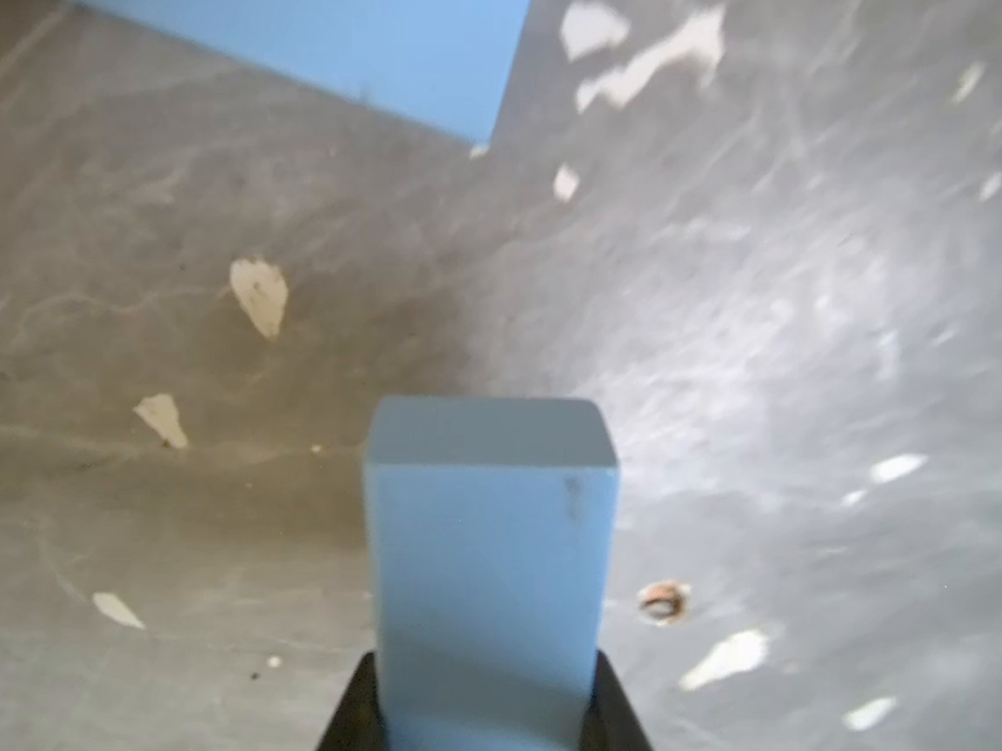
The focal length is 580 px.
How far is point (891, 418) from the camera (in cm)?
10.8
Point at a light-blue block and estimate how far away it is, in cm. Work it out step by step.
Location: (490, 478)
Edges: (376, 608), (601, 608)
Size in pixels = 601 - 376 = 225 px
True size ~ 2.8 cm
Distance = focal length * true size / size in pixels = 580 * 2.8 / 225 = 7.2 cm
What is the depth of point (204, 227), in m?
0.095
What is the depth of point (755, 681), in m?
0.128
